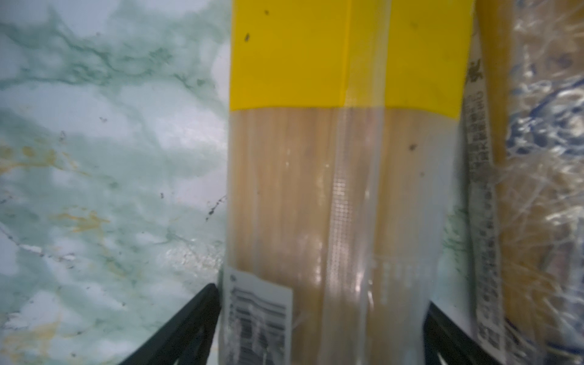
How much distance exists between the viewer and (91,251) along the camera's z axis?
0.096 m

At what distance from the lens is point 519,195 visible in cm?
7.6

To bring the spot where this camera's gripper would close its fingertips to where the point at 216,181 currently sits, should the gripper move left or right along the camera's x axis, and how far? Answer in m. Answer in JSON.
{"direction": "left", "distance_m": 0.042}

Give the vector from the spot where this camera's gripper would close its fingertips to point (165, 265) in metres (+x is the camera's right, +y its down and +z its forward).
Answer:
(-0.068, -0.011, 0.002)

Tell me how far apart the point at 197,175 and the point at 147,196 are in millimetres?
26

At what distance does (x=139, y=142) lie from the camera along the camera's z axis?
92 millimetres

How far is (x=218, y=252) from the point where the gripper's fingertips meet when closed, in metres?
0.045

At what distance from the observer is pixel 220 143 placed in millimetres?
93

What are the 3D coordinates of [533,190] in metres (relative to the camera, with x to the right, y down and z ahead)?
(0.081, 0.005, 0.073)

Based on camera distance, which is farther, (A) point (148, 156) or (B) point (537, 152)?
(A) point (148, 156)

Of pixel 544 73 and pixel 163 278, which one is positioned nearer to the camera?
pixel 544 73

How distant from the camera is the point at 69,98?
0.296ft

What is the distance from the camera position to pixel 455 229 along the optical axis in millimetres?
98

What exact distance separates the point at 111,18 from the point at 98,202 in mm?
76

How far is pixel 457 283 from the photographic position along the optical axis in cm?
10.0

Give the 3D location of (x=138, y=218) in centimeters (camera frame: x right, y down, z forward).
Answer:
(-8.0, 1.8, 9.5)

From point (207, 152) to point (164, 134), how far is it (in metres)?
0.021

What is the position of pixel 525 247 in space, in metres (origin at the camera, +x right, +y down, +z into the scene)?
(0.082, 0.025, 0.076)

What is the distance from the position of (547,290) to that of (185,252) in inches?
5.79

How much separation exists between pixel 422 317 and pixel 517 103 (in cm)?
8.0

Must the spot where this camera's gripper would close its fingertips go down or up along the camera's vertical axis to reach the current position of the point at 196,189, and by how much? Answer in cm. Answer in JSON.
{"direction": "up", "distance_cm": 4.5}

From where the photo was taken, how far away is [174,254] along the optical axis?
9.6 centimetres

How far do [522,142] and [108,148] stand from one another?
0.558ft

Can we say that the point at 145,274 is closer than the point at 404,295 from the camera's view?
No

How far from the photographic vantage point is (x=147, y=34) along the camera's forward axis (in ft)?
0.291
